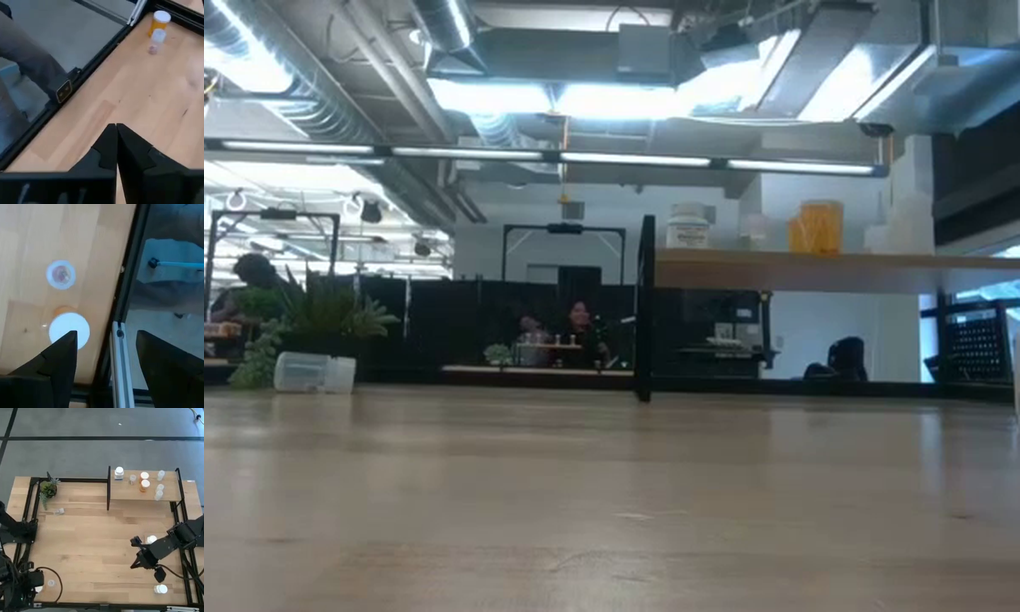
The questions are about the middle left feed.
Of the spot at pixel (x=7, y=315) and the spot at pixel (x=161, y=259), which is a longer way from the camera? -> That's the spot at pixel (x=161, y=259).
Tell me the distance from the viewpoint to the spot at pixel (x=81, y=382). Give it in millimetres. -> 286 mm, roughly.
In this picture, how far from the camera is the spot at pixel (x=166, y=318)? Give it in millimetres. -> Maybe 1245 mm.
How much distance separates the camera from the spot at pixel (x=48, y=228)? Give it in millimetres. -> Around 239 mm.
